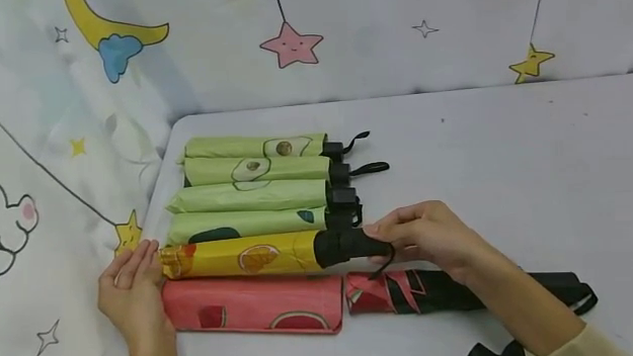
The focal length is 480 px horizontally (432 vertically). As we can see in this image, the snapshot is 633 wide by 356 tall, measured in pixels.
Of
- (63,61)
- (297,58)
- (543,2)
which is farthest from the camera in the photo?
(297,58)

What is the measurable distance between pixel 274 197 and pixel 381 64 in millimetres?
302

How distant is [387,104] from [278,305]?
0.424 meters

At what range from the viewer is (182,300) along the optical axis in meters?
0.647

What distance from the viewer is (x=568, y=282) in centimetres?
58.0

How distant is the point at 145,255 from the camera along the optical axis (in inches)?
26.16

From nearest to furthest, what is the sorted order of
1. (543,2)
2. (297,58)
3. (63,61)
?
1. (63,61)
2. (543,2)
3. (297,58)

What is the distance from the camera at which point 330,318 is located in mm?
601

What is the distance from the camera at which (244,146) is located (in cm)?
76.4

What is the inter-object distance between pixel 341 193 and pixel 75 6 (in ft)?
1.574

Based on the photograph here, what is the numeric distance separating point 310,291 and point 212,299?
12.8 centimetres

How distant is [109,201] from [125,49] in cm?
27.5

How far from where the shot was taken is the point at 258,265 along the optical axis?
60.7 cm

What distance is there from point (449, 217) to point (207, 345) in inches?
13.49

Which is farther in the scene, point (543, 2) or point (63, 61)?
point (543, 2)

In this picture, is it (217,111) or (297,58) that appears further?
(217,111)

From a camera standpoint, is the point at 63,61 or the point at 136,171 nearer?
the point at 63,61

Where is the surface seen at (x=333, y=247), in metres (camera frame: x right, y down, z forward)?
(0.019, 0.089, 0.576)

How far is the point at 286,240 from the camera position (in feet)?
1.924

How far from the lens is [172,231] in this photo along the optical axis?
69.5cm

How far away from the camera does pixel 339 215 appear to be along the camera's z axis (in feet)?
2.229

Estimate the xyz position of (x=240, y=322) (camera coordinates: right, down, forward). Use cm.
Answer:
(-9.5, 19.7, 62.6)

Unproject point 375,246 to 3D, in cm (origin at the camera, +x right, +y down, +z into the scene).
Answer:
(6.8, 8.7, 57.0)
